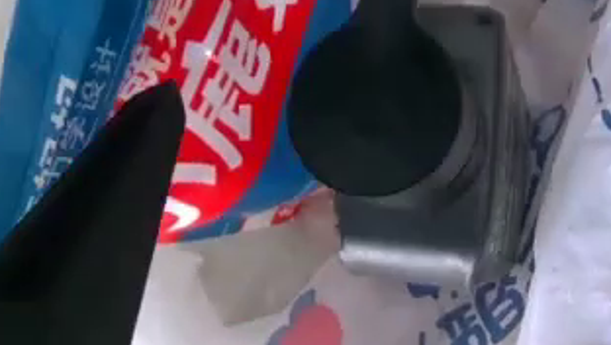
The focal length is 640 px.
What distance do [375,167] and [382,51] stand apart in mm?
19

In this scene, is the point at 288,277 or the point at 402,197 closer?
the point at 402,197

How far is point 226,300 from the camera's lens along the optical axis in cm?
25.2

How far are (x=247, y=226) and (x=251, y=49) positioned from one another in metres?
0.07

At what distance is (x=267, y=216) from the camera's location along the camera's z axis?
0.721 ft

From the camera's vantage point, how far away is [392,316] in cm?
22.6

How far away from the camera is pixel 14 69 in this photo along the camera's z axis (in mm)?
93

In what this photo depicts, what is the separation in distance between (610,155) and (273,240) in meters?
0.14

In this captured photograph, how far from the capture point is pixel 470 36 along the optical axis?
0.13 meters

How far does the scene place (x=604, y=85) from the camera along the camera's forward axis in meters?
0.14

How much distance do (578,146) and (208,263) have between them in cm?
15.7

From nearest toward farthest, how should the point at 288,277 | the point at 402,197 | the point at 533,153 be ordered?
the point at 402,197 → the point at 533,153 → the point at 288,277

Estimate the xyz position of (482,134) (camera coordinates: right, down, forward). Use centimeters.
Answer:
(3.4, -0.7, 12.0)

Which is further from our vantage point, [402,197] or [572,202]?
[572,202]

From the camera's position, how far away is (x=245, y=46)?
0.16 m

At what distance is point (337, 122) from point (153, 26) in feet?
0.18

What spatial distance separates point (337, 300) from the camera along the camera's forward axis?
23.7 cm

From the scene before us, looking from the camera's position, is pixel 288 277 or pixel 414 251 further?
pixel 288 277

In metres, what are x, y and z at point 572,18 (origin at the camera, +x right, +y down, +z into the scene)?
(0.091, -0.052, 0.205)

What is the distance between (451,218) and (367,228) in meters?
0.02

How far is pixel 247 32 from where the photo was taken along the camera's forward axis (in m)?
0.16

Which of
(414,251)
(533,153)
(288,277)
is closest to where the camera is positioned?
(414,251)

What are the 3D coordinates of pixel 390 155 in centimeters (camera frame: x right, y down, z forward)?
(1.4, -0.3, 10.3)
